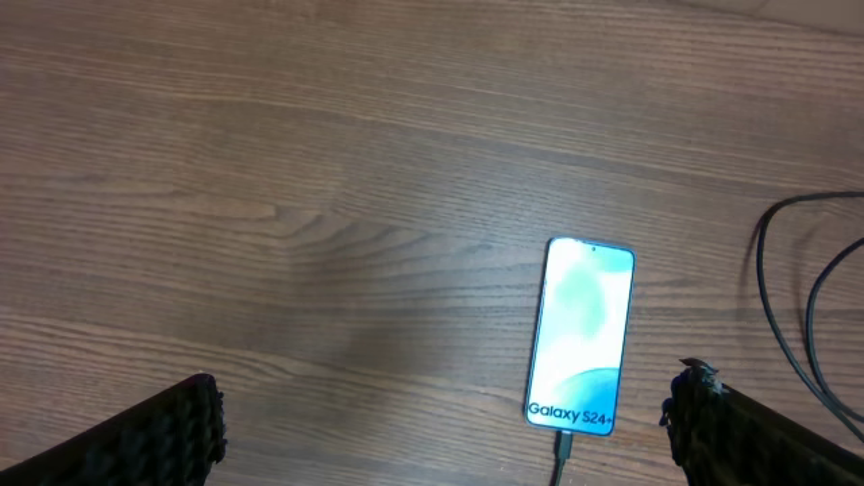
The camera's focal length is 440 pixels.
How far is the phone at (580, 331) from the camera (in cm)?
36.6
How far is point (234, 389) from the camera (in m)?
0.36
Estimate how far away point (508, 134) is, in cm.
38.8
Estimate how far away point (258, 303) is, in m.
0.37
